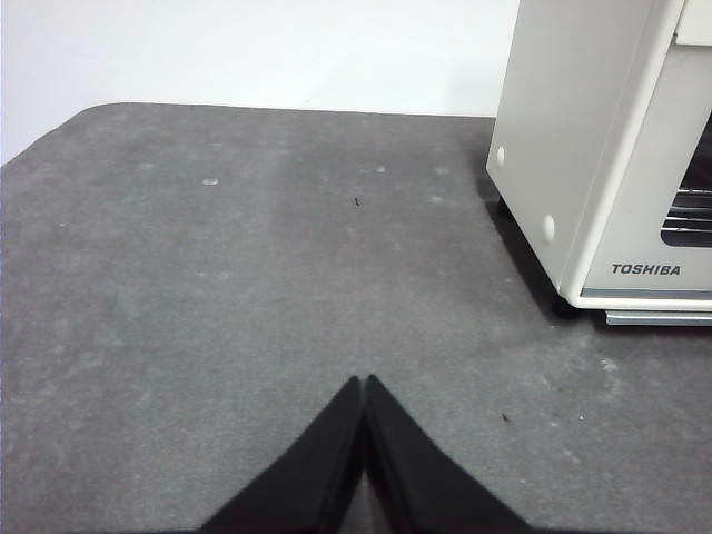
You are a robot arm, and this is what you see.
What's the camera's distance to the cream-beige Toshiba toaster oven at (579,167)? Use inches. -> About 11.5in from the camera.
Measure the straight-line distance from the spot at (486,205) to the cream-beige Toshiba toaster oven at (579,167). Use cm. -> Straight line: 19.1cm.
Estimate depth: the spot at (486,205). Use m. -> The depth is 0.483m.
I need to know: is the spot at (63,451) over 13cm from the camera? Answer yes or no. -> yes
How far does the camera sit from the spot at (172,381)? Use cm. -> I'd estimate 27.7cm.
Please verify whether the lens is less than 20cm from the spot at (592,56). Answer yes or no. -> no
